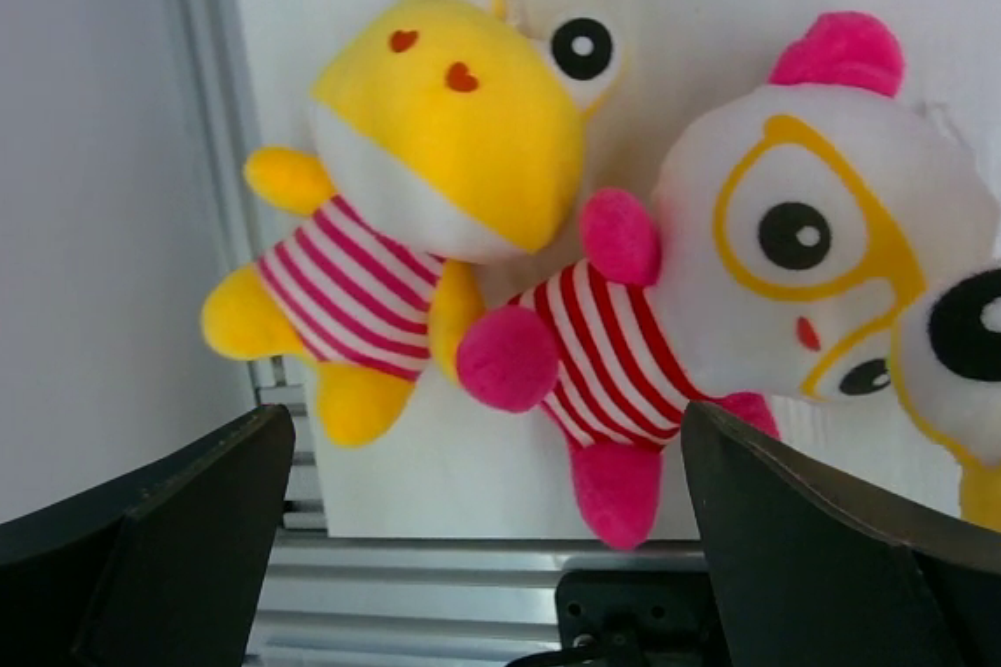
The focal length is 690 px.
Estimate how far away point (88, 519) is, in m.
0.084
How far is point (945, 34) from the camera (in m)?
0.258
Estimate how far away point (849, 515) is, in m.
0.084
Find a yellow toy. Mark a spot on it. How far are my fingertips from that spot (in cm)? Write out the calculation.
Where the fingertips would meet: at (484, 422), depth: about 14.9 cm
Yellow toy: at (445, 167), depth: about 24.1 cm
Ahead = object depth - fingertip depth = 24.1 - 14.9 = 9.2 cm
Right of the fingertips: about -1.3 cm
Down from the fingertips: about -7.8 cm
Straight-line distance = sqrt(ahead^2 + right^2 + down^2) = sqrt(9.2^2 + (-1.3)^2 + (-7.8)^2) = 12.1 cm
